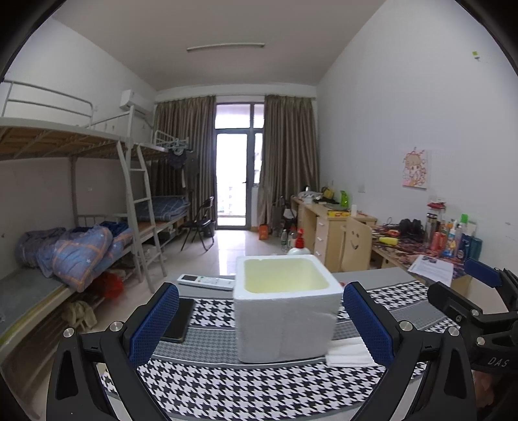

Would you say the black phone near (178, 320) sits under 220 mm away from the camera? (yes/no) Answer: no
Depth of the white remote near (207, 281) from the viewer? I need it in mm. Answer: 600
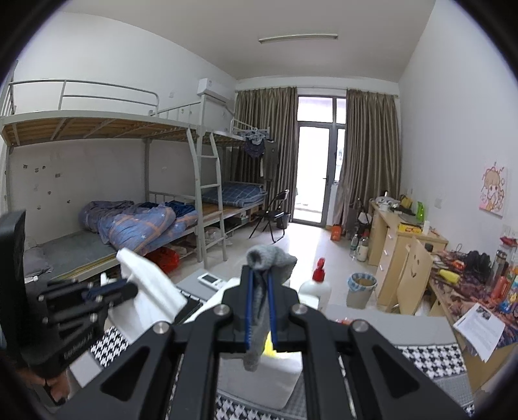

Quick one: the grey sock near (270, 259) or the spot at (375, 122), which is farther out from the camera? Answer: spot at (375, 122)
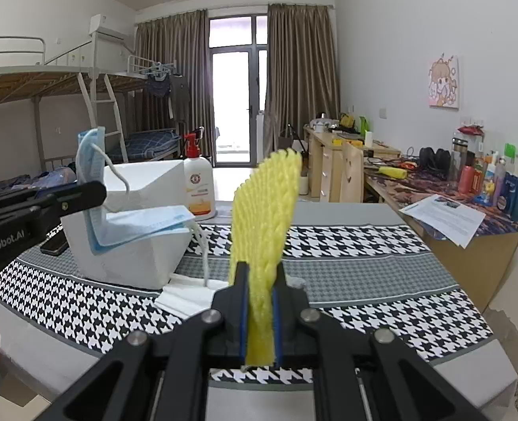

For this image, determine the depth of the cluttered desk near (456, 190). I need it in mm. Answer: 761
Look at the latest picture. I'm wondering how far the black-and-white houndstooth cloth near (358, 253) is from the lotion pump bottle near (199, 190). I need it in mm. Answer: 358
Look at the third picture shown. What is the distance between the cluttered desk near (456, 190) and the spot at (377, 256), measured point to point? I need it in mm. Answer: 715
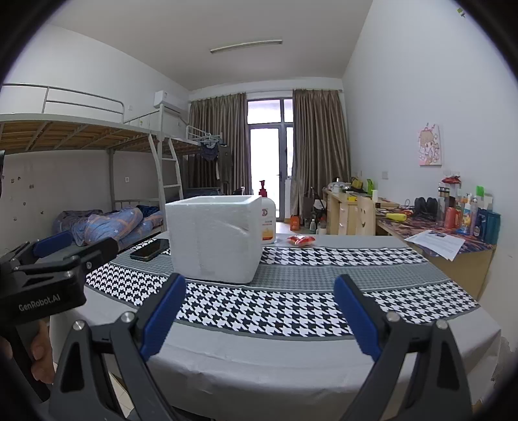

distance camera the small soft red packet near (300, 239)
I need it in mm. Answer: 591
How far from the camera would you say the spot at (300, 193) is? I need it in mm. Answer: 3753
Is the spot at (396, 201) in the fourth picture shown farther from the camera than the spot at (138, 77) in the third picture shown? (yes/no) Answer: no
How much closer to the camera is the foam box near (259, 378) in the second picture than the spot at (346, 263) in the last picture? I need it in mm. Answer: 253
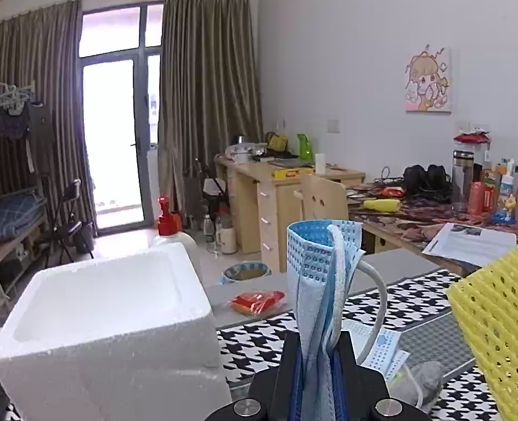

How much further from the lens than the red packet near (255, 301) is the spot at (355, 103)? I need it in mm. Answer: 1439
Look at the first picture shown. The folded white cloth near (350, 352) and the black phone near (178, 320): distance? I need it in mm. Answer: 395
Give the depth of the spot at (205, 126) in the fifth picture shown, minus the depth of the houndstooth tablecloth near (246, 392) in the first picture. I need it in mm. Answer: 3366
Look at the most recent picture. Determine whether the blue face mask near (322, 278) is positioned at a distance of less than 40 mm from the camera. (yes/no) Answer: no
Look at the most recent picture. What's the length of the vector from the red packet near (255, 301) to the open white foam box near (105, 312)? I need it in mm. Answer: 243
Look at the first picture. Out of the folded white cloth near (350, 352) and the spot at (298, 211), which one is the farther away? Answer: spot at (298, 211)
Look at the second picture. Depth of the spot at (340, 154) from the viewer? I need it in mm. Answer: 3399
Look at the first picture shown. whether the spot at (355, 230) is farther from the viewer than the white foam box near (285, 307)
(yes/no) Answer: yes
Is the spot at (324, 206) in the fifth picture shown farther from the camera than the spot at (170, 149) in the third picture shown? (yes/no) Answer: no
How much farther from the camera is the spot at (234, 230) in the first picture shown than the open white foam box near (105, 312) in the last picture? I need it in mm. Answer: 3608
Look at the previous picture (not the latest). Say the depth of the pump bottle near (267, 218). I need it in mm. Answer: 604
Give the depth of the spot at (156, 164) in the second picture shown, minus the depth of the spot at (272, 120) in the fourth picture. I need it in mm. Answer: -1276
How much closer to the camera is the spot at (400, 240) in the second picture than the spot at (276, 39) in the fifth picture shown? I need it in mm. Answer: 1758
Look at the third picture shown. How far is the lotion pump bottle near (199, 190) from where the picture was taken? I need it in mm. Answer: 531
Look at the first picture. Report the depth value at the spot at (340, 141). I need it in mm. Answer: 2614
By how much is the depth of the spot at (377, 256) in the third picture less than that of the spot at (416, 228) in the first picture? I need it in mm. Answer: 666
